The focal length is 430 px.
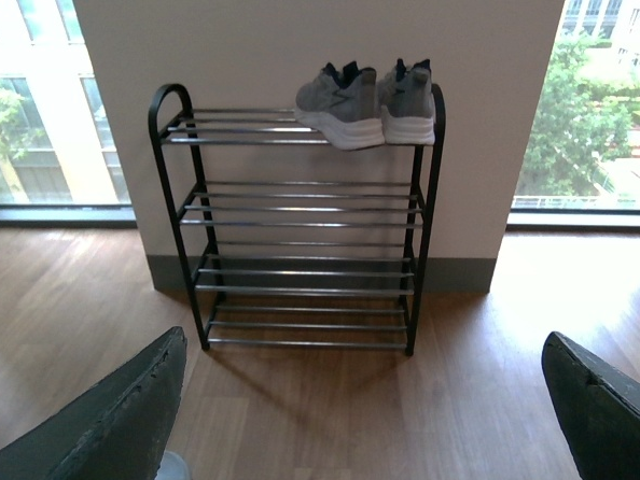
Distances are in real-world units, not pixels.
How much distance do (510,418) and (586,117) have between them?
0.898 metres

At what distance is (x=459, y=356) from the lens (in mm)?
968

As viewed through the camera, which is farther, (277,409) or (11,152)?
(11,152)

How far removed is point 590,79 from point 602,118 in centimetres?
13.3

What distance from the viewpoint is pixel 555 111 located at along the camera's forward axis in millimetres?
1214

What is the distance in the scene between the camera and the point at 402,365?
0.948 metres

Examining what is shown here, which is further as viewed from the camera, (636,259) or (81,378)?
(636,259)

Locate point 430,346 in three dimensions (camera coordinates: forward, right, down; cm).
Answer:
(99.7, 25.9, 24.9)

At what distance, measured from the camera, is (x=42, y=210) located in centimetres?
148.6

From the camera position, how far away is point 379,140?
0.650 meters

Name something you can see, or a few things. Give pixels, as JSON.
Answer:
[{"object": "rack", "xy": [303, 230]}]

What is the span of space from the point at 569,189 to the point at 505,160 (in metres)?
0.554

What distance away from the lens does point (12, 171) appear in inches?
56.12

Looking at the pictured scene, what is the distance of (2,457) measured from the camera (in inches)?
2.43

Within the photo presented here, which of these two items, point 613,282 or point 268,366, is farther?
point 613,282

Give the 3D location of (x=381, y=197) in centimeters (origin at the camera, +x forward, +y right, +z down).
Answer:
(101.7, 14.7, -10.0)

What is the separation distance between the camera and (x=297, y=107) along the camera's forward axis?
26.46 inches

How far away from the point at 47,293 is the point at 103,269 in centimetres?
15.6
